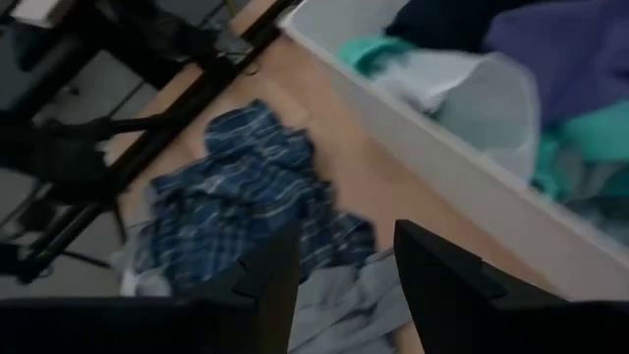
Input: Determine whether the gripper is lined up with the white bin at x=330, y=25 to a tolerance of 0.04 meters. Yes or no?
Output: No.
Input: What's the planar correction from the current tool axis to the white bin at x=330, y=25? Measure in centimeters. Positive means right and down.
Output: (0.3, -9.0)
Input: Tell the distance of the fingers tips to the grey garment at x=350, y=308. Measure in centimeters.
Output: 26.9
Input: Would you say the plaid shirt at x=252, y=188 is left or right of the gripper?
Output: left
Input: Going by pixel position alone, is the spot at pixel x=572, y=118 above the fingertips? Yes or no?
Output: Yes.
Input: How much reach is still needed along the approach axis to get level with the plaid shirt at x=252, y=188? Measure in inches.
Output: 12.1
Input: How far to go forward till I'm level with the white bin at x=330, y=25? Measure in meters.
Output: 0.284
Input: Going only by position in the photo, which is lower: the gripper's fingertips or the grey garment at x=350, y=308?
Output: The grey garment at x=350, y=308.
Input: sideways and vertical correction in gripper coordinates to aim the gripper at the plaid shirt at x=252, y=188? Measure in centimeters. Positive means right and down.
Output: (-10.1, 11.0)
